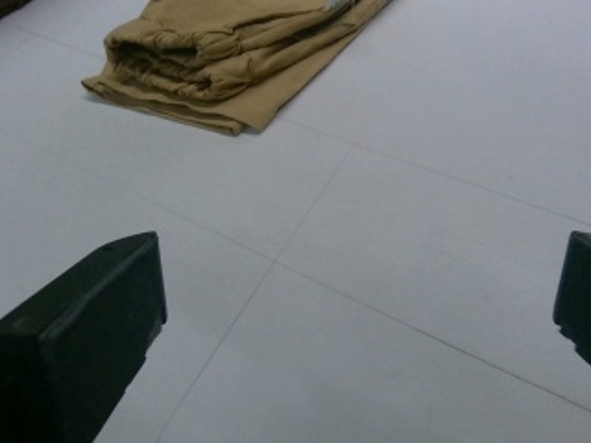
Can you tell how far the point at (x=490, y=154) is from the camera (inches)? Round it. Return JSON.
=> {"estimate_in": 9}
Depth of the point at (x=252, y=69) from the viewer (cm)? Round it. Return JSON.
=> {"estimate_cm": 27}
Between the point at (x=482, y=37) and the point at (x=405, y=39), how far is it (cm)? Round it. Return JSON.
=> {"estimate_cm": 6}
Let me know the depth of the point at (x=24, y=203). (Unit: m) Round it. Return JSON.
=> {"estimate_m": 0.25}
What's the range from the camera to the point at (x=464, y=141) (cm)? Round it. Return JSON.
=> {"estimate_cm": 25}
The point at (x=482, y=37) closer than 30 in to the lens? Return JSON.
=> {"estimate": true}
